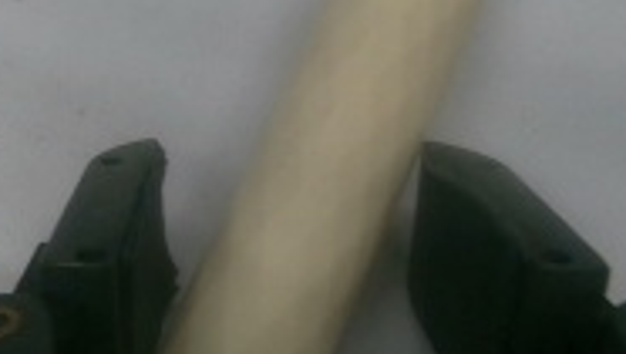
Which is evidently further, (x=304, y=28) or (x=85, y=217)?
(x=304, y=28)

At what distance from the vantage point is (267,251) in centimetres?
9.2

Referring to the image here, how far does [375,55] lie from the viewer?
0.351 ft

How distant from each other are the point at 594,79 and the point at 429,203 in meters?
0.053

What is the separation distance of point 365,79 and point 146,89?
3.7cm

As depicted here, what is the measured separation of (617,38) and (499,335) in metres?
0.075

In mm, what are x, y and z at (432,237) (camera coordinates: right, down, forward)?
(14, 7, 91)

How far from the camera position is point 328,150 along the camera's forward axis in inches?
3.81

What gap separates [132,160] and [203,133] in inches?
1.12

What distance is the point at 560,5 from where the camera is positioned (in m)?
0.132

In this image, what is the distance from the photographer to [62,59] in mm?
117

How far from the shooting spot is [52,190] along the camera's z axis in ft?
0.359

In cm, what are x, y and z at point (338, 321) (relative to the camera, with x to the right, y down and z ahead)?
(0.3, 1.8, 9.2)

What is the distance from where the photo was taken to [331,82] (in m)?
0.104

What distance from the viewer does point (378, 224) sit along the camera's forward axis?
9.3cm

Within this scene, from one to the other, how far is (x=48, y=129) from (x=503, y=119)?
0.073 meters

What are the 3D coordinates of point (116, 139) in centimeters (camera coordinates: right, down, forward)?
(-3.1, -0.6, 11.4)

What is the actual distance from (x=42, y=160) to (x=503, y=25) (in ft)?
0.263

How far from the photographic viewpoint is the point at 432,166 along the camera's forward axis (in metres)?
0.091
